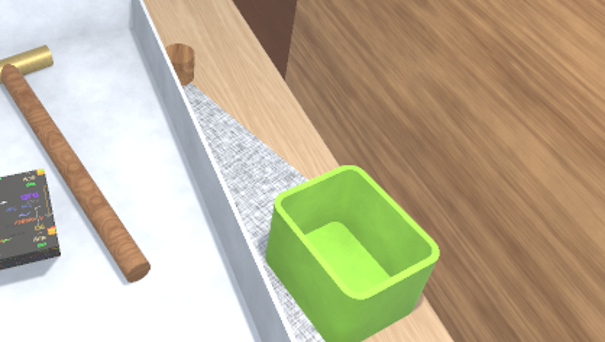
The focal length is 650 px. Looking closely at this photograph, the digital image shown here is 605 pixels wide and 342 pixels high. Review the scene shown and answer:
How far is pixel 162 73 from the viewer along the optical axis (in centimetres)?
70.6

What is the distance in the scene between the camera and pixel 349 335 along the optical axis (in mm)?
553

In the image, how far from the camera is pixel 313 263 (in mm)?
537

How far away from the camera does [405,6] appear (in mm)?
928

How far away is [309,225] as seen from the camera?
63.1 cm

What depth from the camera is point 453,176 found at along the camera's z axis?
0.93 m

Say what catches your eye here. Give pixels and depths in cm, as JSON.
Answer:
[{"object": "bin", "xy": [353, 249], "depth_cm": 63.7}, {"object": "hammer", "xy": [60, 152], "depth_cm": 62.8}, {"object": "cylinder", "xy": [181, 61], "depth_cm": 73.7}]

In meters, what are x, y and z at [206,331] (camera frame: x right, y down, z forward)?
(-0.082, 0.135, 0.557)

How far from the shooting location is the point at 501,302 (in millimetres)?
912

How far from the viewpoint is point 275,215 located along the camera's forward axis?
0.56 m
